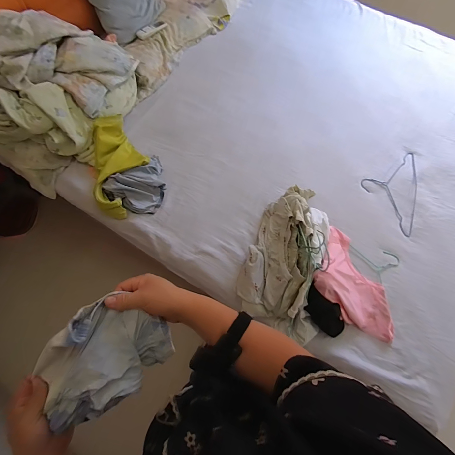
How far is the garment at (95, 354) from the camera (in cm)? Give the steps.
Edge pixels: (161, 318), (51, 431)
True span ≈ 22.6 cm
Span in the image = √((161 - 51)² + (431 - 318)²) = 158 px
Focal length ≈ 260 px
Depth = focal length · true span / span in the image = 260 · 22.6 / 158 = 37.2 cm
